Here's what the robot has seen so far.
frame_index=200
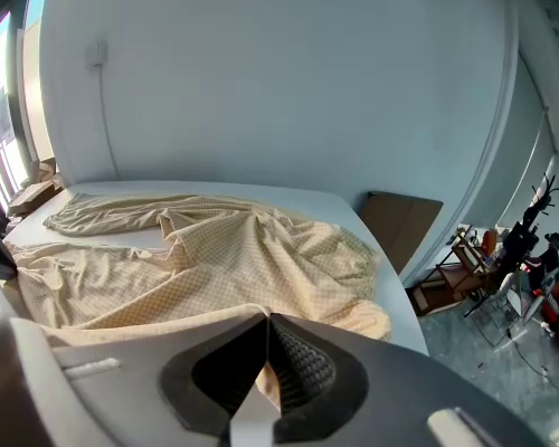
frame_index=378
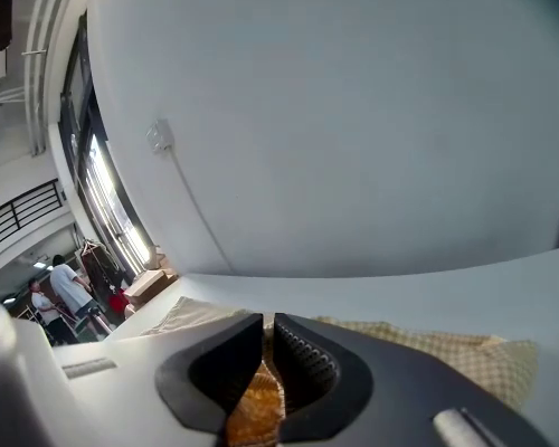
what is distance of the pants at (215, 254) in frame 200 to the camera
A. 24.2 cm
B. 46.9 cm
A
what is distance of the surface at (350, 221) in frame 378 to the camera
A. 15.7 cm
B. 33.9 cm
B
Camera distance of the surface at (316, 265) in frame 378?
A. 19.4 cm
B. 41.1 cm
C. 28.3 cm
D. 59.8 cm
B
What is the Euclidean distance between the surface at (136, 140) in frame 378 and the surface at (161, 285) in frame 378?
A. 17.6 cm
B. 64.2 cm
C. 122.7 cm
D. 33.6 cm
B
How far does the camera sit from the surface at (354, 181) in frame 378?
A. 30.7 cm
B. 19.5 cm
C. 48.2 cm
A
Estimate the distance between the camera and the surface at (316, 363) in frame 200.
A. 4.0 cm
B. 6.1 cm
B
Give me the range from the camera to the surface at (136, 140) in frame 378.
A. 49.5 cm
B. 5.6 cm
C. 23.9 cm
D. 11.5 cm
A
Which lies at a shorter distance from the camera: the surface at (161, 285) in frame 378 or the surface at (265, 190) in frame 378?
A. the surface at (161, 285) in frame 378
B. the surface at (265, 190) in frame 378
B
